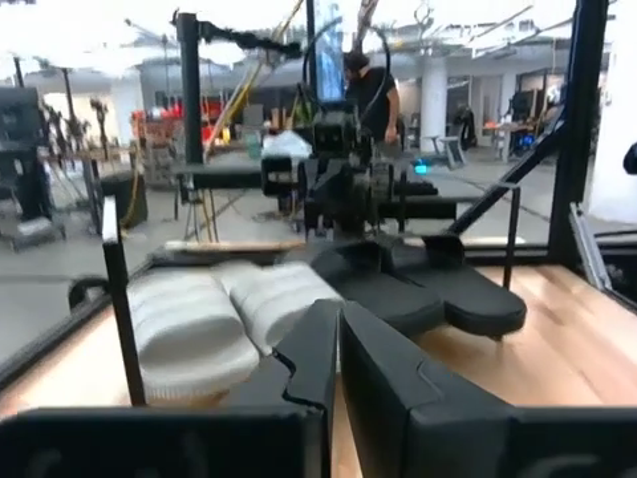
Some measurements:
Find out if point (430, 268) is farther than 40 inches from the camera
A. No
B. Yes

A

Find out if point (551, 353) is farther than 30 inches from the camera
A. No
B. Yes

A

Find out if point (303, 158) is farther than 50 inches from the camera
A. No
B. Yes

A

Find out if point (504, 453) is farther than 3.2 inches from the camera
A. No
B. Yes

A

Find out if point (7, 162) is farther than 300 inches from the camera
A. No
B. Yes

A

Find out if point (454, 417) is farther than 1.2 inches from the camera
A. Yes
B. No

A

